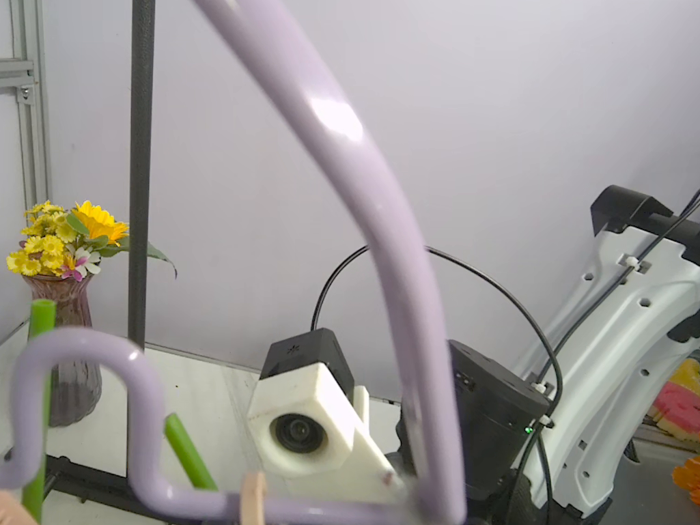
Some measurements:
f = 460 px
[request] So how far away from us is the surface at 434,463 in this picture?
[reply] 7.6 centimeters
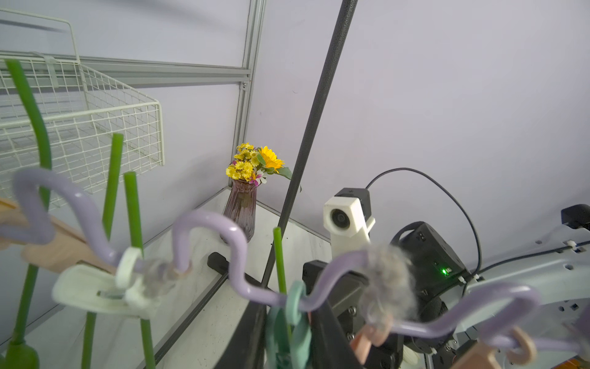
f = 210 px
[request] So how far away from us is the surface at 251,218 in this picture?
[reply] 58.6 centimeters
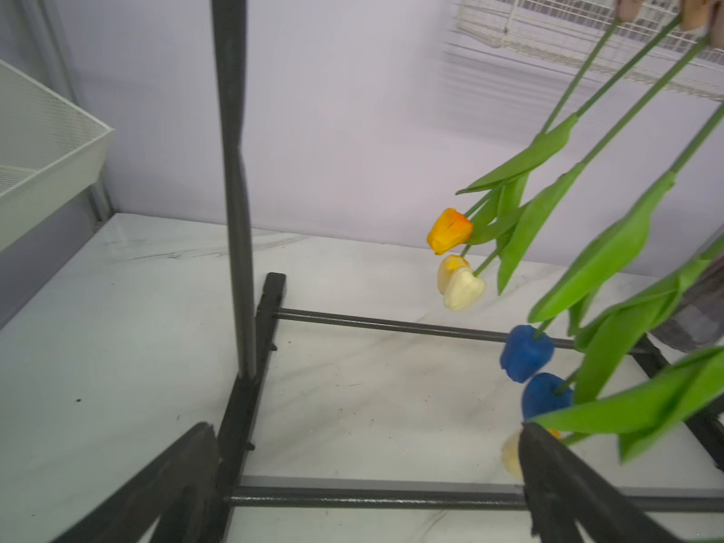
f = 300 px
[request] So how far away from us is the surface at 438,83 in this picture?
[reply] 43.9 centimeters
